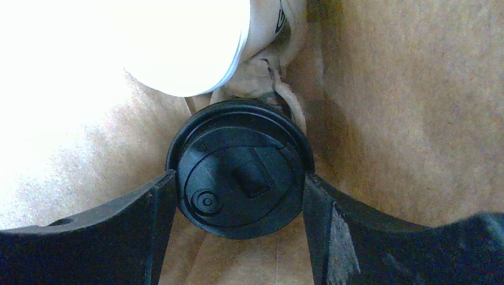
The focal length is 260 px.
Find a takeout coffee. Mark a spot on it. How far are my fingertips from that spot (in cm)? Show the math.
Where the fingertips would meet: at (238, 175), depth ≈ 14.9 cm
Takeout coffee: at (241, 169), depth ≈ 13.8 cm
Ahead = object depth - fingertip depth = 13.8 - 14.9 = -1.1 cm
Right of the fingertips ≈ 0.2 cm
Down from the fingertips ≈ -0.5 cm
Distance = √(ahead² + right² + down²) = √((-1.1)² + 0.2² + (-0.5)²) = 1.2 cm
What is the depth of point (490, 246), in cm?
3.6
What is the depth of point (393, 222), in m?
0.073
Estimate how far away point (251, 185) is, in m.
0.142
